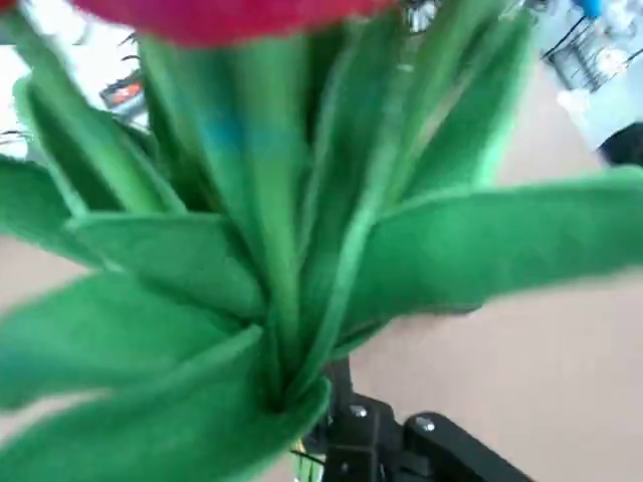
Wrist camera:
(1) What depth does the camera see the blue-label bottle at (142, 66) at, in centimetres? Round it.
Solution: I'd need a view that shows the blue-label bottle, and this one doesn't.
(2) Give a pixel on the brown table, and its distance along the optical axis in centimetres.
Solution: (522, 382), 67 centimetres
(3) Need depth of the surface at (548, 348) from the camera. Answer in centimetres. Round it.
Solution: 68 centimetres, roughly.
